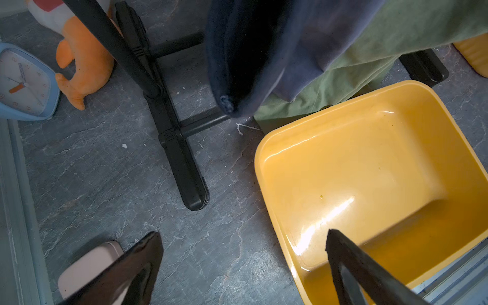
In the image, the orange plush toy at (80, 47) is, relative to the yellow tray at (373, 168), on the left.
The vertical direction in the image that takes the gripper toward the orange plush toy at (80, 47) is up.
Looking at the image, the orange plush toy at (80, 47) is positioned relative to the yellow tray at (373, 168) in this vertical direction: up.
